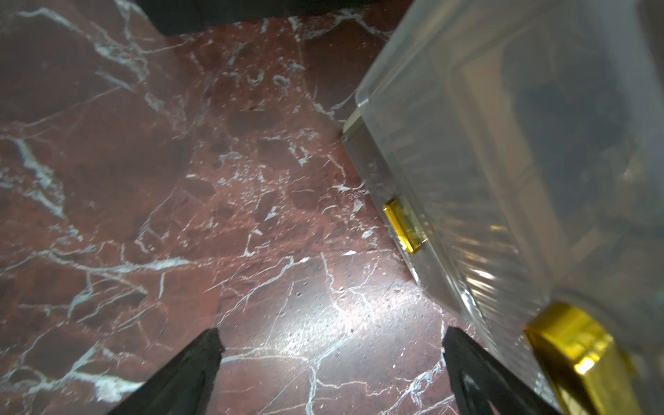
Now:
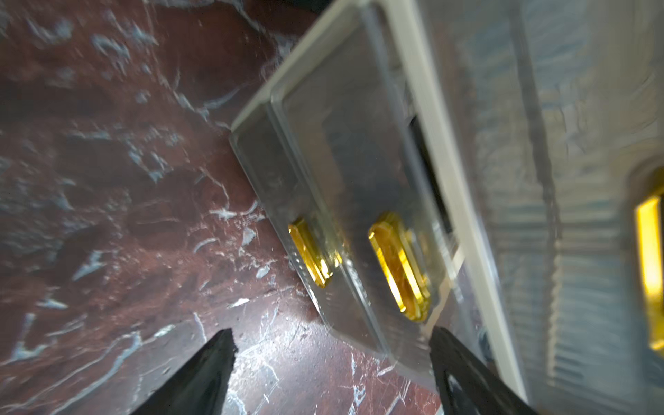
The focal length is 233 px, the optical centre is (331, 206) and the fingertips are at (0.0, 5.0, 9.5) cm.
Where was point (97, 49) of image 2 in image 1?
[274, 83]
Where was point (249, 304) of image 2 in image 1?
[356, 256]
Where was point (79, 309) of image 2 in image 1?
[267, 236]
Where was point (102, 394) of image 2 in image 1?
[276, 285]
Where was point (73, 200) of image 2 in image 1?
[264, 176]
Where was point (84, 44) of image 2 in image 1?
[268, 82]
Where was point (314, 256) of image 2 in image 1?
[404, 230]
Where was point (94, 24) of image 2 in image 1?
[273, 67]
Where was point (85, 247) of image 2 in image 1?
[269, 203]
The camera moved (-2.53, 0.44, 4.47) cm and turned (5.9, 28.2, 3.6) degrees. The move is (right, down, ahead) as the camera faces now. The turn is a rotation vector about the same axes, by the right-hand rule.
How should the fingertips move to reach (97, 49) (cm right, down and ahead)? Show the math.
Match in image 1: (274, 83)
Lens distortion: small
Without the rotation = (274, 83) rotated by (-5.9, -28.2, -3.6) degrees = (120, 90)
Shift in y = 90 - 49 = 41 px
Pixels from centre = 90 - 206 = -116 px
Depth = (focal length * move down - pixels from centre * move ahead) / shift = (233 * 0.44 - (-116) * 4.47) / 41 = (102.52 - (-518.52)) / 41 = 621.04 / 41 = 15.1 cm
Right of the camera ~ -15.3 cm
Down from the camera ~ -9.6 cm
Offset = (right, down, depth) - fingertips = (-15.3, -9.6, 15.1) - (0.0, 5.0, 9.5) = (-15.3, -14.6, 5.6) cm
If I closed now, would that point be between the fingertips? no
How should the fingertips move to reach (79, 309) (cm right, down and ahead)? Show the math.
Match in image 1: (267, 236)
Lens distortion: small, but non-square pixels can throw off triangulation
Depth ~ 13.0 cm
Right of the camera ~ -14.2 cm
Down from the camera ~ 5.4 cm
Offset = (right, down, depth) - fingertips = (-14.2, 5.4, 13.0) - (0.0, 5.0, 9.5) = (-14.2, 0.4, 3.5) cm
If I closed now, would that point be between the fingertips? no
